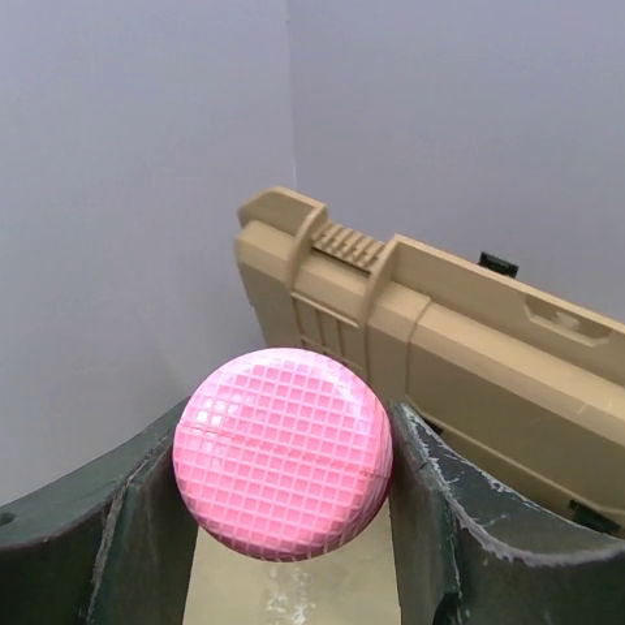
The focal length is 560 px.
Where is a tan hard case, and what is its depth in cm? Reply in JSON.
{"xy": [552, 378], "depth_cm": 28.7}
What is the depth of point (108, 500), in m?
0.079
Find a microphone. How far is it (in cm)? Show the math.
Location: (283, 455)
Edges: (283, 348), (283, 560)
Size in the image = 560 - 348 = 212 px
True size ≈ 3.9 cm
Depth = focal length · true size / size in the image = 560 · 3.9 / 212 = 10.3 cm
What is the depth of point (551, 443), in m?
0.307
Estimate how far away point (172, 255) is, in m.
0.589
